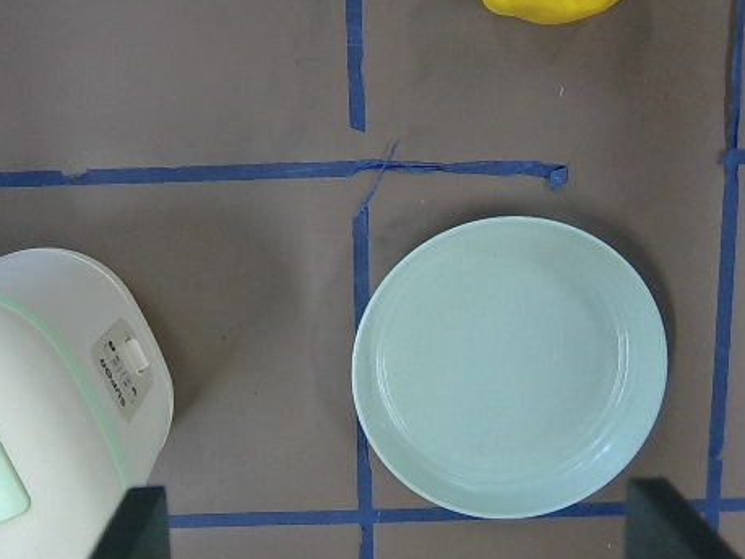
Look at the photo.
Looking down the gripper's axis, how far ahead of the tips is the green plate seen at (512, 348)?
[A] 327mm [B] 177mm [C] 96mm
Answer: A
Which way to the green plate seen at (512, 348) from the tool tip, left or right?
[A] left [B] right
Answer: B
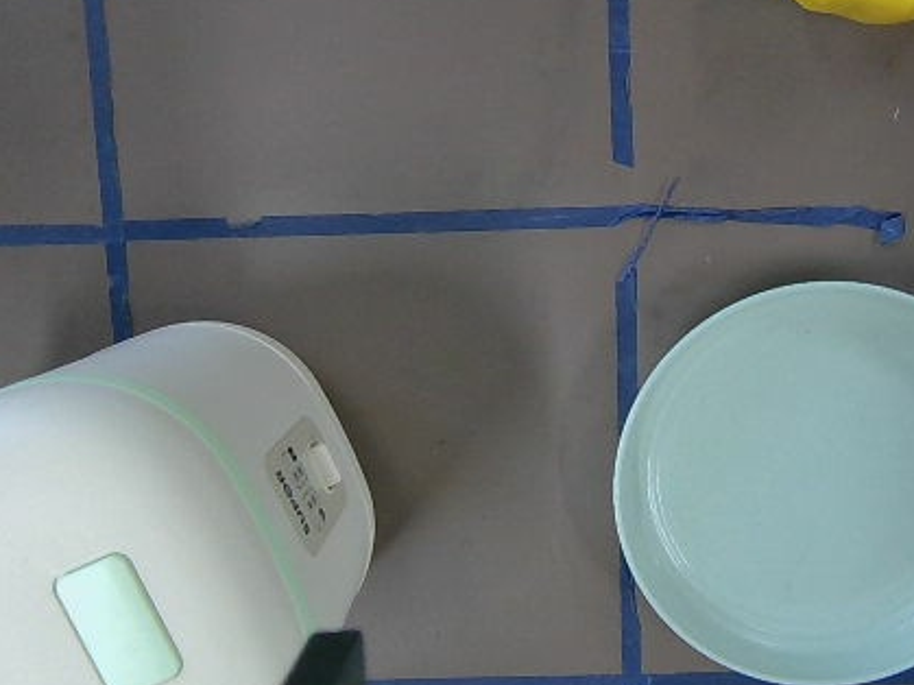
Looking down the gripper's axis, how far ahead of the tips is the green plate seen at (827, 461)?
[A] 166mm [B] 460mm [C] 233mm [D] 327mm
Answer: D
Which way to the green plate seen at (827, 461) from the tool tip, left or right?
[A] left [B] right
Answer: B
